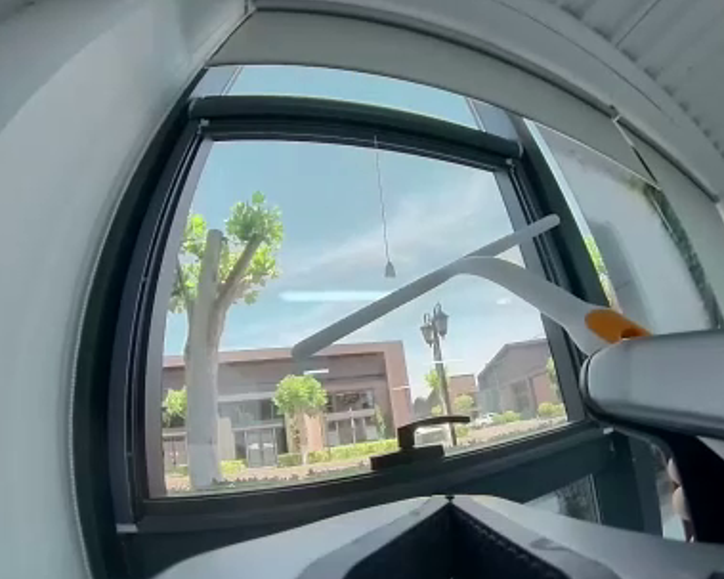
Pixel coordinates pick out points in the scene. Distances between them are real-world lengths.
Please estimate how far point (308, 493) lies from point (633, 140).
215 centimeters
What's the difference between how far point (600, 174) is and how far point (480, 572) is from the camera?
132 centimeters
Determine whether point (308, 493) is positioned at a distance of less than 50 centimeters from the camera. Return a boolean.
True
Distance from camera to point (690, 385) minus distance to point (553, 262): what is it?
-53 centimeters
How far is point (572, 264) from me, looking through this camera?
56 centimeters
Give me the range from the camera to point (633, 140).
116 centimeters
